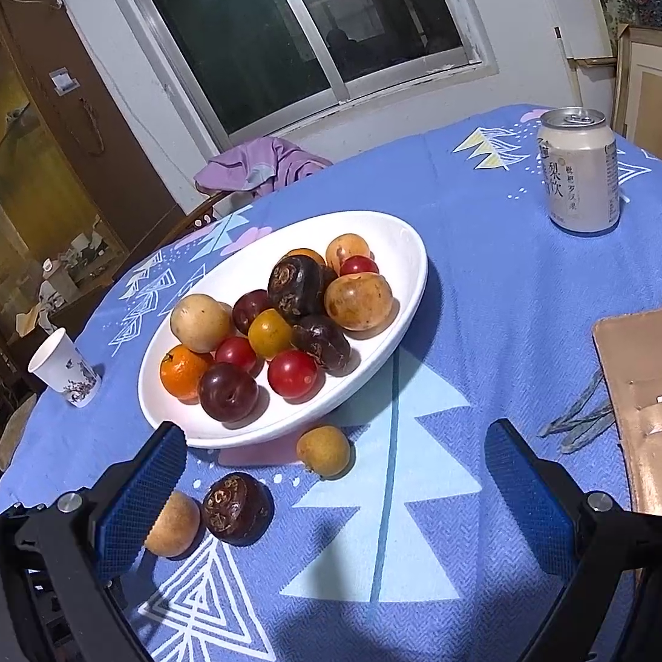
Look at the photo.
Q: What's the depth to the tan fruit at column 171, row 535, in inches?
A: 7.0 inches
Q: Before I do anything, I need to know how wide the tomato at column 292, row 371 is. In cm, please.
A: 3.0 centimetres
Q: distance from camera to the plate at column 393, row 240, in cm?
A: 30.0 centimetres
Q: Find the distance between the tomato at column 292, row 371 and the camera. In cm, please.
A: 22.5 centimetres
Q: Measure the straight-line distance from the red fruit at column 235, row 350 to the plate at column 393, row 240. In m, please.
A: 0.153 metres
